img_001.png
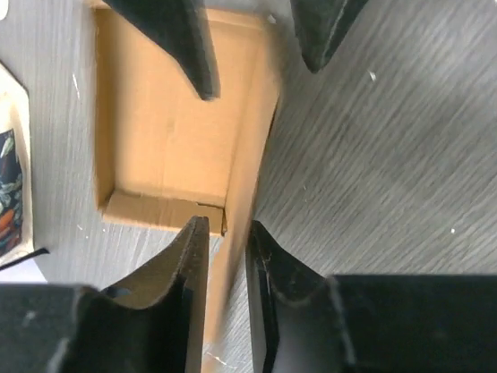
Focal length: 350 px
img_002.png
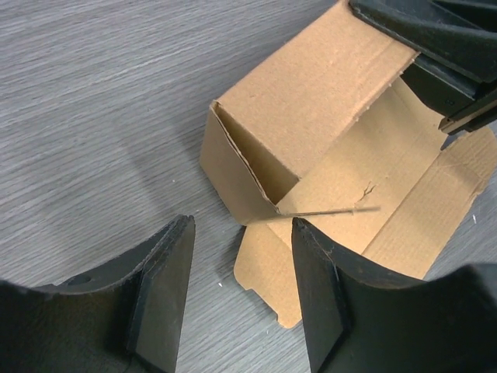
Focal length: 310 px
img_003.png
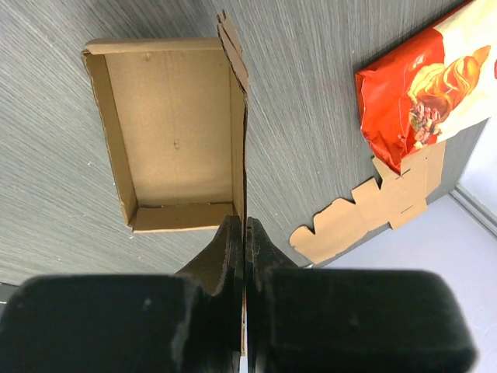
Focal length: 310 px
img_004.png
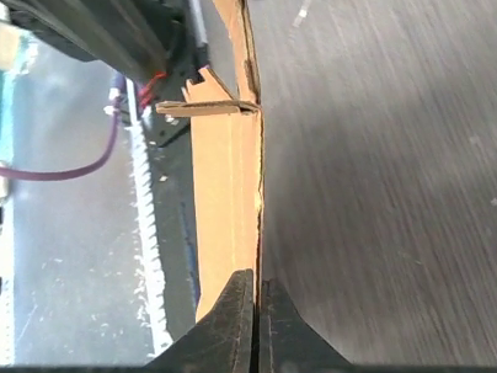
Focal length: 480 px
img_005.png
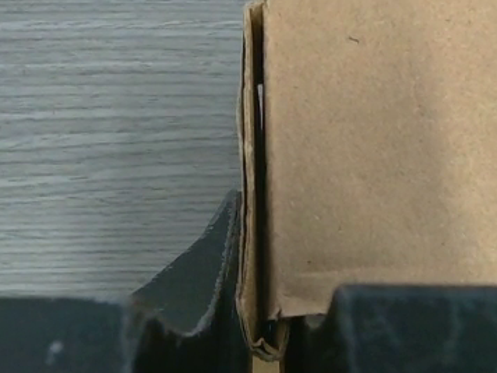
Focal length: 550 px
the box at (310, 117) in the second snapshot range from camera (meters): 0.128
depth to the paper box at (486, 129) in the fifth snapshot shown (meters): 0.076
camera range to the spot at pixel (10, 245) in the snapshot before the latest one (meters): 0.724
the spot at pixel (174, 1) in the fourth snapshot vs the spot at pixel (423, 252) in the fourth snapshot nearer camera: spot at pixel (423, 252) in the fourth snapshot
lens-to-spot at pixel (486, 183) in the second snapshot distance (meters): 0.298
